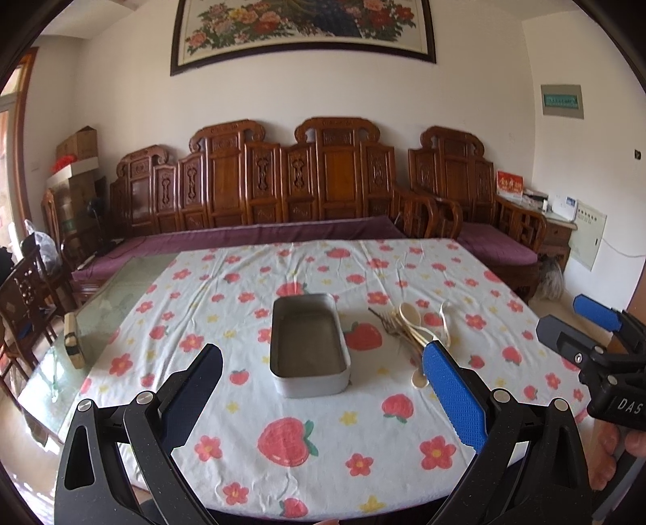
I'm trying to figure out if point 235,112 or point 466,333 is closer to the camera. Which?
A) point 466,333
B) point 235,112
A
Give me the range from the camera to point 198,97.
A) 450.5 cm
B) 117.3 cm
C) 59.9 cm
D) 229.9 cm
B
Looking at this photo, is point 533,237 or point 259,334 farther from where the picture was taken?
A) point 259,334
B) point 533,237
B
Need the farther of point 490,362 and point 242,316 from the camera.
A) point 490,362
B) point 242,316
B
Q: distance between point 259,334 and point 466,333?
A) 21.2 cm
B) 43.2 cm
B
